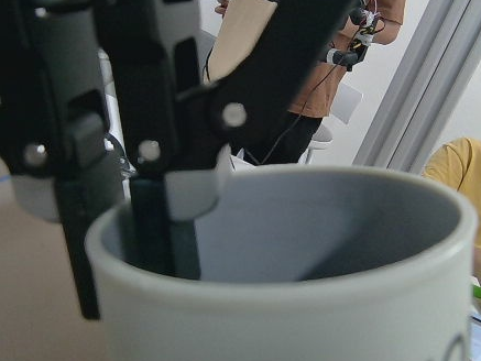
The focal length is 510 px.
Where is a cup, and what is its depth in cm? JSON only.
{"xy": [329, 301], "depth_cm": 8.8}
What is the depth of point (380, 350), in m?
0.09
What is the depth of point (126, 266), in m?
0.10
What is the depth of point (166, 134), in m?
0.11
